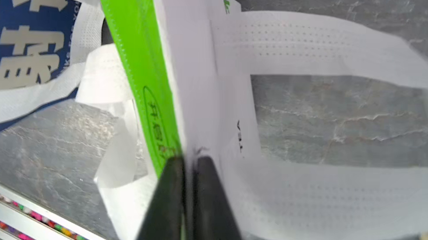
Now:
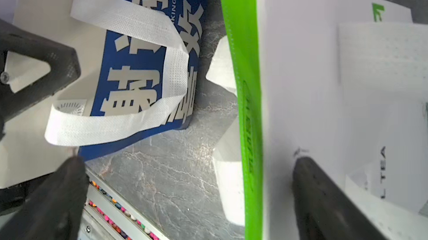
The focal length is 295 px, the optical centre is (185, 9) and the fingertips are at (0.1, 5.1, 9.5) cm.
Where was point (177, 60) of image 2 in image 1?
[91, 20]
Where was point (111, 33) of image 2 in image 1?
out of view
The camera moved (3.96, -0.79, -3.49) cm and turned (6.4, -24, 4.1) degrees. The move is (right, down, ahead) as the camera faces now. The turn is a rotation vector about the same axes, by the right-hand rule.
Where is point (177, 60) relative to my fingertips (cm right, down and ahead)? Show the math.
Same point in image 1: (91, 20)
Lens distortion: small
Corrected for the turn = (91, 20) rotated by (-6.4, 24, -4.1) degrees = (220, 55)
Shift in x = 220 - 177 = 43 px
Pixels from centre = 220 - 185 = 35 px
Depth = (focal length × move right - pixels from centre × move ahead) / shift = (295 × 3.96 - 35 × (-3.49)) / 43 = (1168.2 - (-122.15)) / 43 = 1290.35 / 43 = 30.0 cm
Right of the camera ≈ -0.8 cm
Down from the camera ≈ 4.9 cm
Offset = (right, down, depth) - fingertips = (-0.8, 4.9, 30.0) - (0.1, 5.1, 9.5) = (-0.9, -0.2, 20.5) cm
Is that point where the fingertips would close? no
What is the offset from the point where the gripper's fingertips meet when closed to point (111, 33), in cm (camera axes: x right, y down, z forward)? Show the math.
Same point in image 1: out of view, so can't triangulate
Depth by eye ≈ 28.2 cm
Right of the camera ≈ -7.0 cm
Down from the camera ≈ 2.1 cm
Offset = (right, down, depth) - fingertips = (-7.0, 2.1, 28.2) - (0.1, 5.1, 9.5) = (-7.1, -3.0, 18.7) cm
Is that point where the fingertips would close? no
